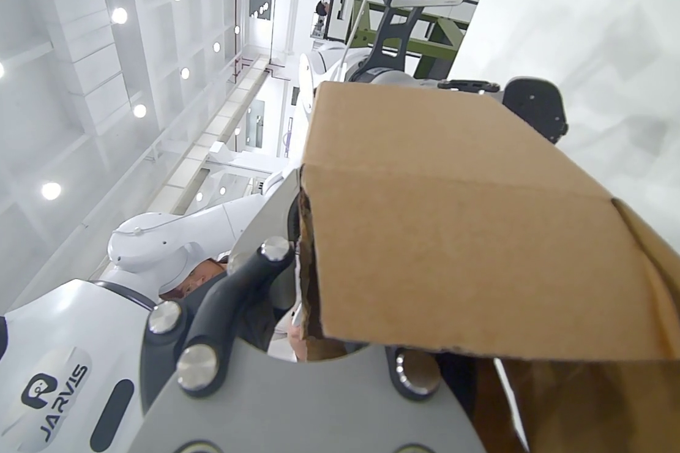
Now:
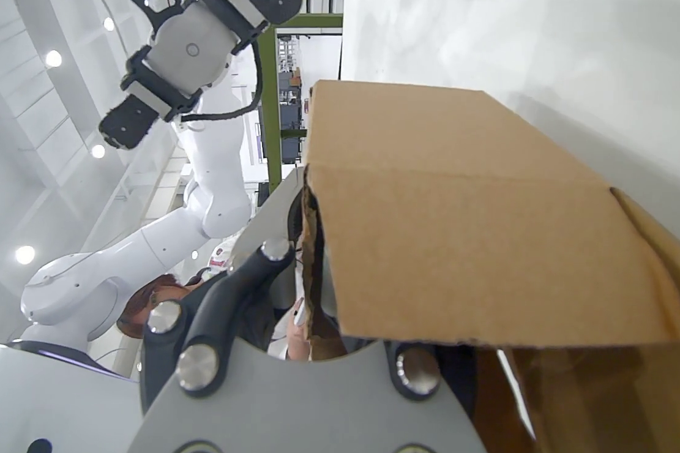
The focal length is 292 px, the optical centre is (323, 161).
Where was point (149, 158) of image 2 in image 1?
[183, 128]
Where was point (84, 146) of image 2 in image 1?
[128, 103]
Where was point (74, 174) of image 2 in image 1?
[113, 126]
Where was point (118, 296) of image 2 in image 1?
[188, 260]
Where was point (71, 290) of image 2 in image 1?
[159, 246]
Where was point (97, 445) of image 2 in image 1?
hidden
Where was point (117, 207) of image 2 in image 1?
[145, 166]
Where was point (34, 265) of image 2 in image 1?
[58, 203]
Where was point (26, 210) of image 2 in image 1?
[62, 150]
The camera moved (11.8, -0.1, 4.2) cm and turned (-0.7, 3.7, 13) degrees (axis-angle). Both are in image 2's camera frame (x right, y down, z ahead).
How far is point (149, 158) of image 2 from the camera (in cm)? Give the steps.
Match in image 1: (183, 128)
Lens distortion: small
Without the rotation = (183, 128) rotated by (0.7, -3.7, -13) degrees = (155, 159)
Parallax in x = 155 - 149 = 6 px, too small to triangulate
Depth by eye ~ 546.1 cm
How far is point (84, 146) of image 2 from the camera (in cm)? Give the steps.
Match in image 1: (128, 103)
Lens distortion: too large to triangulate
Depth by eye ~ 437.7 cm
